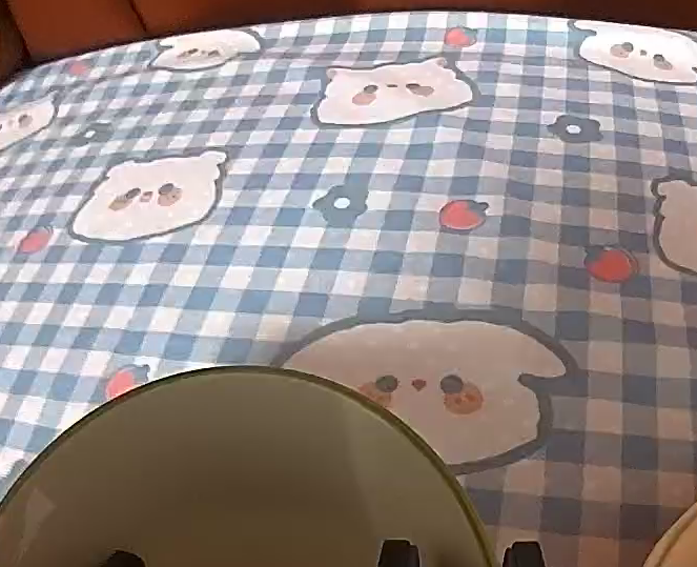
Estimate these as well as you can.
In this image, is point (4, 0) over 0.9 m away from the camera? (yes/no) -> No.
